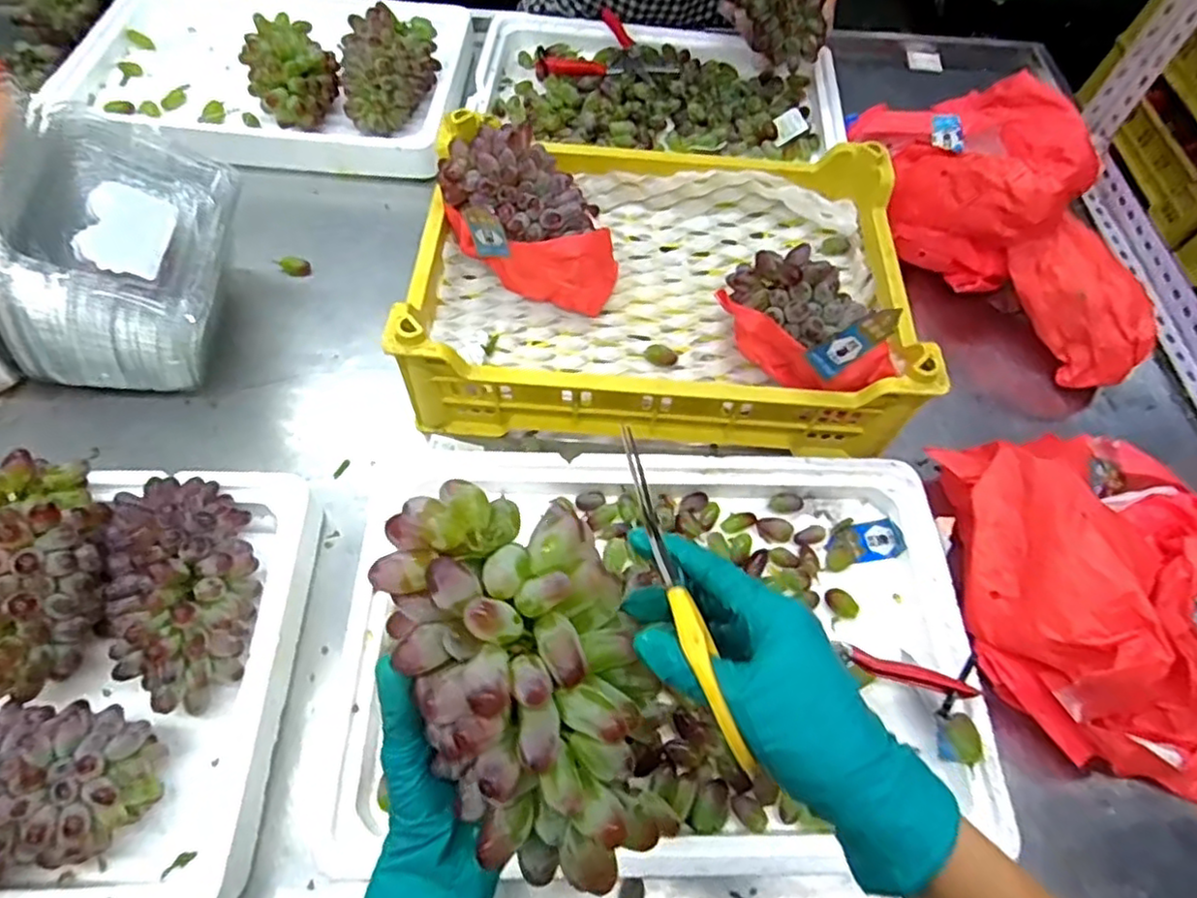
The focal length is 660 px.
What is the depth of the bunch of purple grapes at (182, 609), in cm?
47.7
